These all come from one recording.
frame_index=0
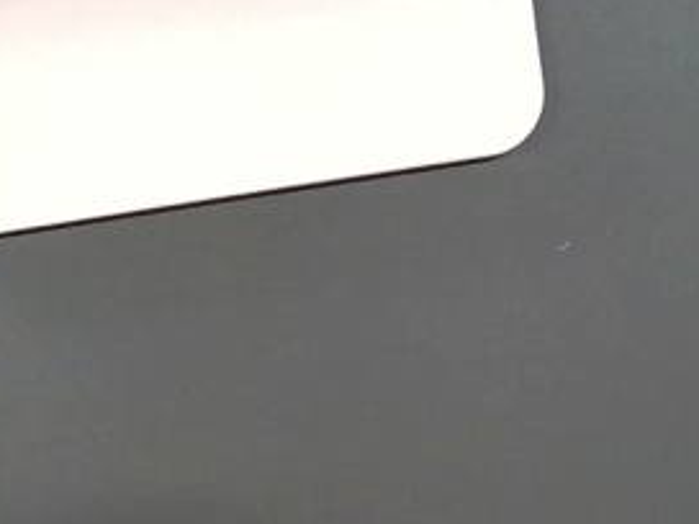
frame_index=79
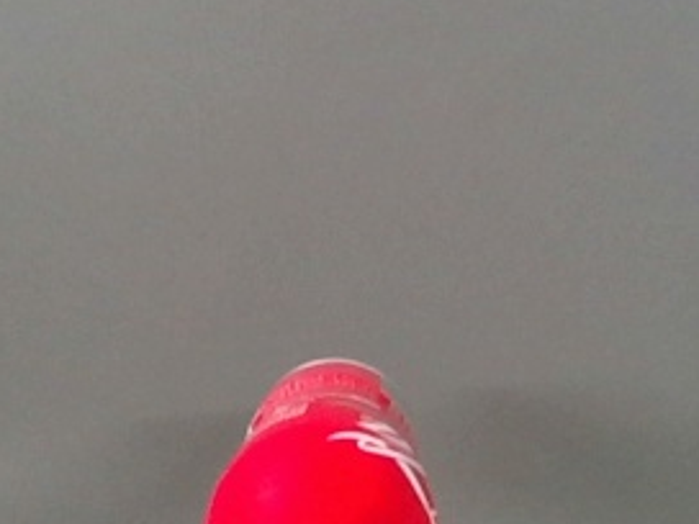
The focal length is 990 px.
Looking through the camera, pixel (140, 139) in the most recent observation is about 419 millimetres away.
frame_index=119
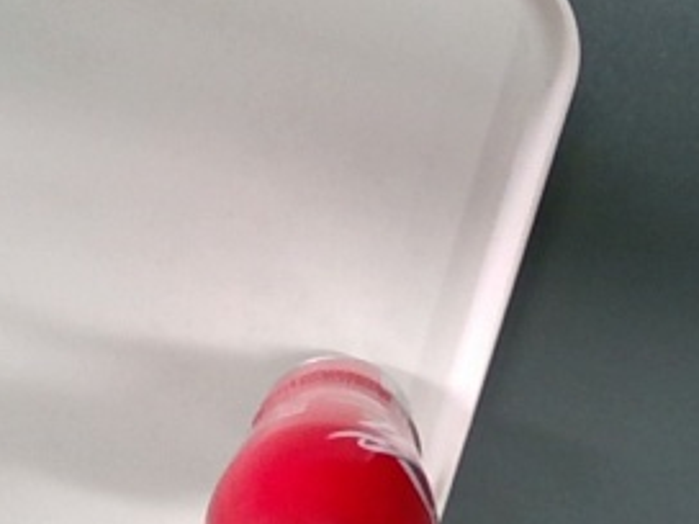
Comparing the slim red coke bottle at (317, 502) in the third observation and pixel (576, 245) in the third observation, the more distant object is pixel (576, 245) in the third observation.
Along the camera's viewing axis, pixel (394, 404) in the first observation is 587 millimetres out.
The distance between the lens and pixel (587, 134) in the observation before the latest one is 421 millimetres.
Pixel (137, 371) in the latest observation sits 320 millimetres from the camera.
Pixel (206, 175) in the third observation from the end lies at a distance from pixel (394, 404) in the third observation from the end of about 173 millimetres.
